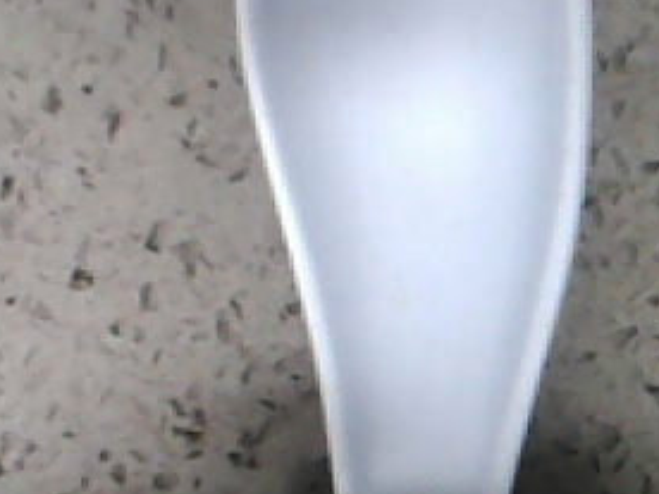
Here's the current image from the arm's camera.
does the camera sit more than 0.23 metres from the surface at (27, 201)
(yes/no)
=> no
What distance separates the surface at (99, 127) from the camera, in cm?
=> 14.3
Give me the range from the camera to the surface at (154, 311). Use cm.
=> 13.9
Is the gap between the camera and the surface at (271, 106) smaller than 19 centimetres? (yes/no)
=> yes
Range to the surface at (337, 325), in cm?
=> 11.0
